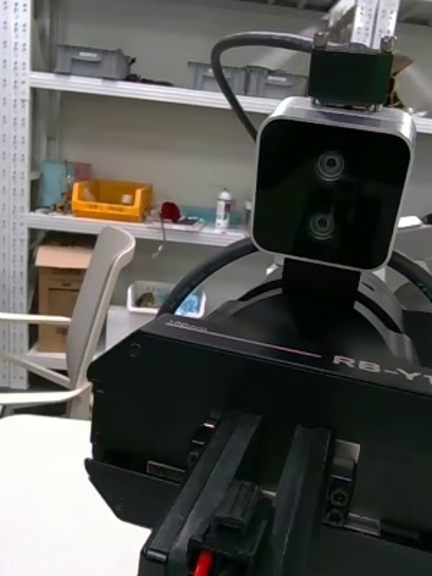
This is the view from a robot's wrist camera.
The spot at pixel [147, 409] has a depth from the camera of 17 centimetres.
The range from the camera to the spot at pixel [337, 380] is 15 centimetres.
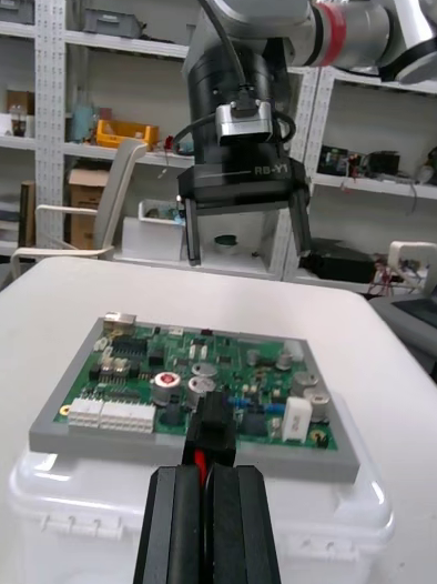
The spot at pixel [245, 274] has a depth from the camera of 275 centimetres.
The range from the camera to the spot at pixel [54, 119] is 239 centimetres.
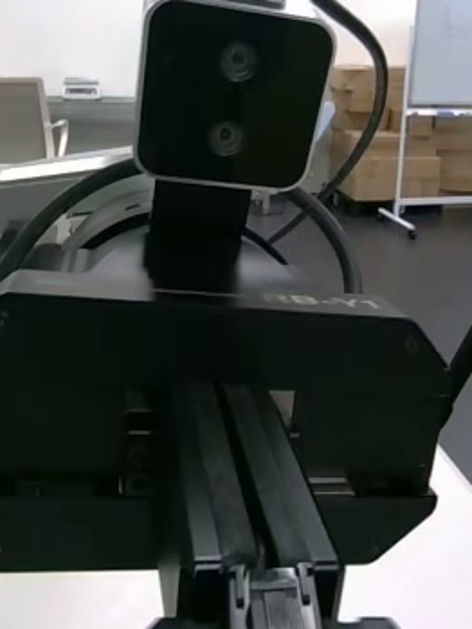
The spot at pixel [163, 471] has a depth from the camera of 15 centimetres.
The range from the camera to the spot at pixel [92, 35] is 436 centimetres.
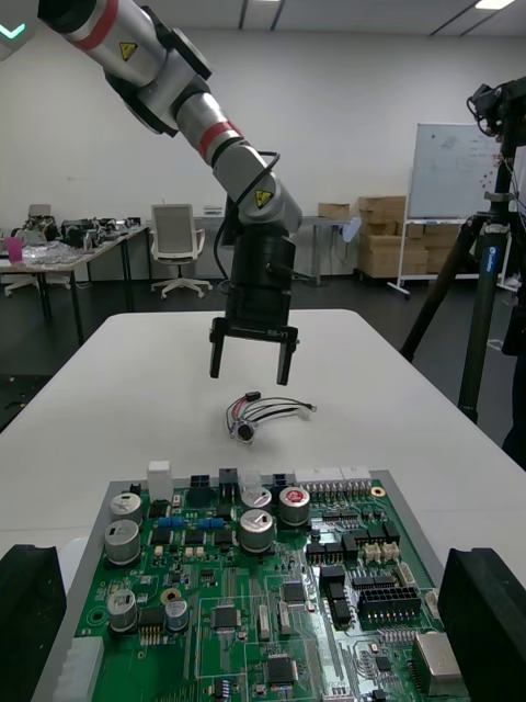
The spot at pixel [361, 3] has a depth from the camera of 382 centimetres.
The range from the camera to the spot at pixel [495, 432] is 207 centimetres.
